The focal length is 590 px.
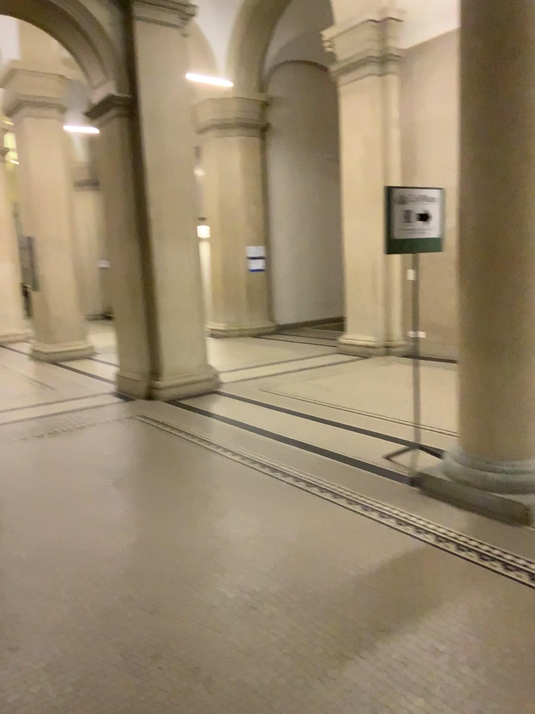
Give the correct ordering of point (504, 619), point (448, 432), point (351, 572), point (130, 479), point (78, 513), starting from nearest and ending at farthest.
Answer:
point (504, 619), point (351, 572), point (78, 513), point (130, 479), point (448, 432)

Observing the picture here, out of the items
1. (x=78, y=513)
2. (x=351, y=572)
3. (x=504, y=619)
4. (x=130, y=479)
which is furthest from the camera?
(x=130, y=479)

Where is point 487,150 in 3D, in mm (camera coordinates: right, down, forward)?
(1168, -1046, 3131)

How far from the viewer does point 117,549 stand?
3014mm

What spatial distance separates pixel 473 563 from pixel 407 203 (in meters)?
2.08

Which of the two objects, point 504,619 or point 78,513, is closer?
point 504,619

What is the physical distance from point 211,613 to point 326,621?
18.3 inches

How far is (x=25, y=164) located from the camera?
4.27 meters

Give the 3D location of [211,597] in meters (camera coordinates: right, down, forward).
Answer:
(-0.23, 1.06, 2.53)

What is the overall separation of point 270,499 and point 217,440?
1.34m

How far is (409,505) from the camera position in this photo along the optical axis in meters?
3.38

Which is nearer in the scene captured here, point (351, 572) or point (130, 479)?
point (351, 572)

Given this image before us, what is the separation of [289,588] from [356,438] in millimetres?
2238

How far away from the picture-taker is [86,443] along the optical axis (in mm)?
4926

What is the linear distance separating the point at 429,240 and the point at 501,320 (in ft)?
2.67

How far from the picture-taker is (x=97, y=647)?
2.23 m

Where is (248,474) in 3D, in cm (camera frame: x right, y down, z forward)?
(-12, 85, 404)

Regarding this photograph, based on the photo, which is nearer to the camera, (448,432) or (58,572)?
(58,572)

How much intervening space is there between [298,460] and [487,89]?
8.61ft

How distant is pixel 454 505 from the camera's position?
11.0ft

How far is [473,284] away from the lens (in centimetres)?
342

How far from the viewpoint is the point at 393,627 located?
2.26 m

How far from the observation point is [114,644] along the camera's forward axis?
225cm
